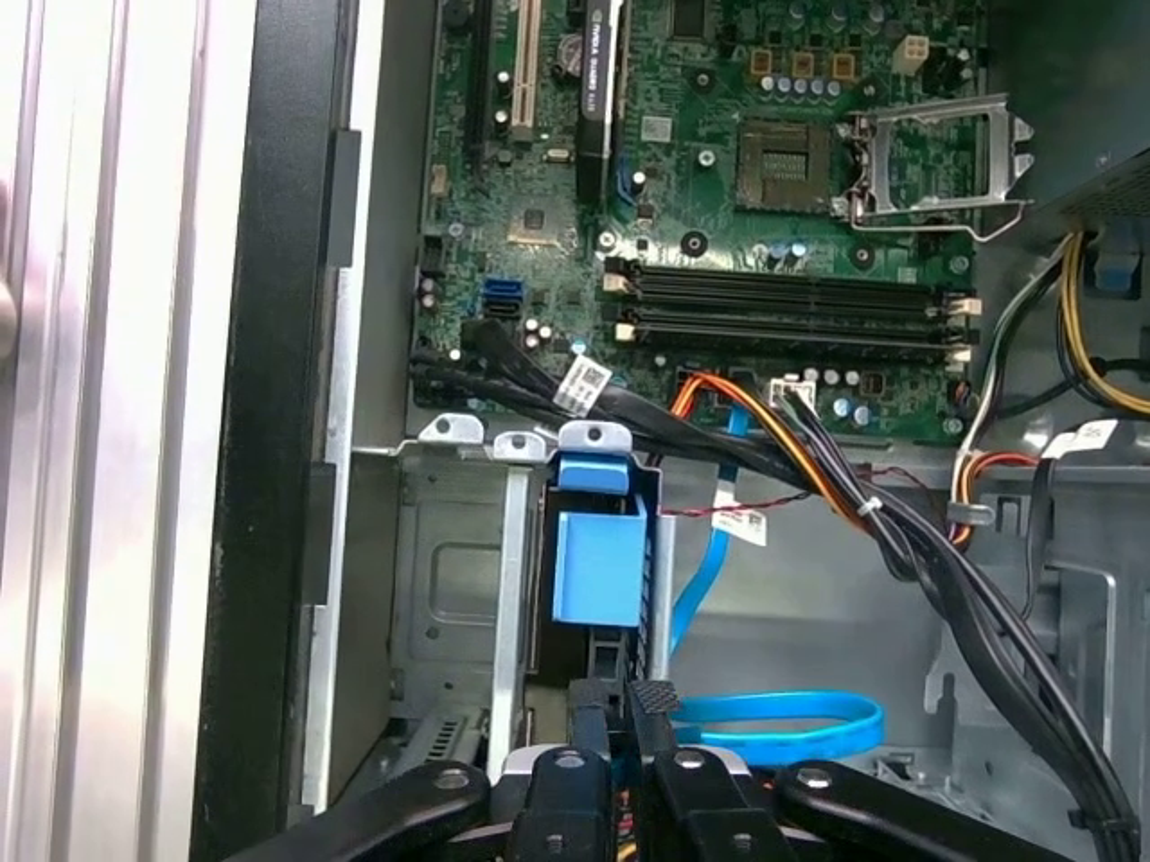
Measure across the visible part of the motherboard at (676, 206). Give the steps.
Real span: about 23.1 cm
Edge pixels: (426, 193), (959, 222)
Span in the image = sqrt((959 - 426)^2 + (222 - 193)^2) = 534 px
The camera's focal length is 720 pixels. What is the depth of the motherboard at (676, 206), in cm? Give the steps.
Depth = focal length * real span / span in the image = 720 * 23.1 / 534 = 31.1 cm
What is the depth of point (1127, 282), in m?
0.324
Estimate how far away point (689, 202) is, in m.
0.315
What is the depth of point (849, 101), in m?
0.316
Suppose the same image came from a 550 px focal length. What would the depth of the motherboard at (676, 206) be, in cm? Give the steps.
Depth = focal length * real span / span in the image = 550 * 23.1 / 534 = 23.8 cm
